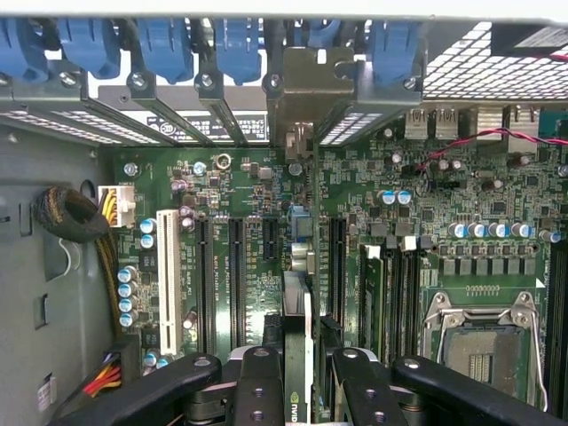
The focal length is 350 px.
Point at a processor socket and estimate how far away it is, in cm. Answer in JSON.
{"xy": [483, 341], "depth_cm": 22.4}
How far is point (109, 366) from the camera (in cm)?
19.2
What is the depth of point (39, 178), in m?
0.155
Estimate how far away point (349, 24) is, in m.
0.096
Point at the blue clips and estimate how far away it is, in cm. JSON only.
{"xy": [235, 44], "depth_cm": 9.0}
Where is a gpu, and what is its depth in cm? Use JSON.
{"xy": [301, 301], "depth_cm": 12.8}
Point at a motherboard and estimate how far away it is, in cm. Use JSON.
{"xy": [427, 223], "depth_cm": 21.9}
